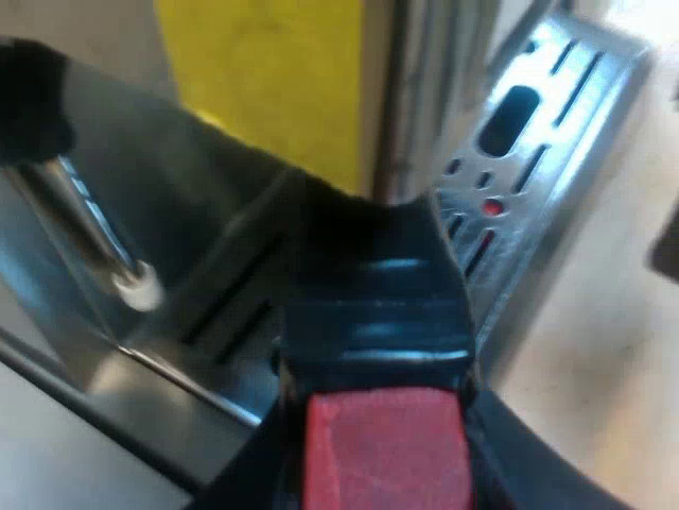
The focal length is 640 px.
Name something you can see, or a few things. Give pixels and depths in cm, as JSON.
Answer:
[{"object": "handle", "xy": [372, 308], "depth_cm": 8.7}]

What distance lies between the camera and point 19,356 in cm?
24.9

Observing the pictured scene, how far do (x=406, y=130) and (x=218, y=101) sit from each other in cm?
2.3

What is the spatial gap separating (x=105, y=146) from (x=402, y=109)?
0.14 metres

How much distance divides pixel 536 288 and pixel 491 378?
1.87 inches

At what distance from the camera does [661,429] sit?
298 mm

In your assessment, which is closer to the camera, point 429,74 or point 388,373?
point 429,74

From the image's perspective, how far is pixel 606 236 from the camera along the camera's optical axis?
361 millimetres

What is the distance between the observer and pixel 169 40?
7.2 centimetres

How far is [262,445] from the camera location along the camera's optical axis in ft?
0.29

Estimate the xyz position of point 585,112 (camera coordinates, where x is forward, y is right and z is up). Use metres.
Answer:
(0.331, 0.121, 0.081)

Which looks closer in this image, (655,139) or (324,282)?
(324,282)

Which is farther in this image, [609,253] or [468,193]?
[609,253]

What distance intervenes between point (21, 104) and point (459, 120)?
4.42 inches

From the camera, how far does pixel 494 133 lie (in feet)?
1.06

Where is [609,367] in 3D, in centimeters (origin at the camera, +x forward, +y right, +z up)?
(31.5, 12.7, -4.7)

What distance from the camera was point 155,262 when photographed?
0.788ft

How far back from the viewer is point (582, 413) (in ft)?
0.99
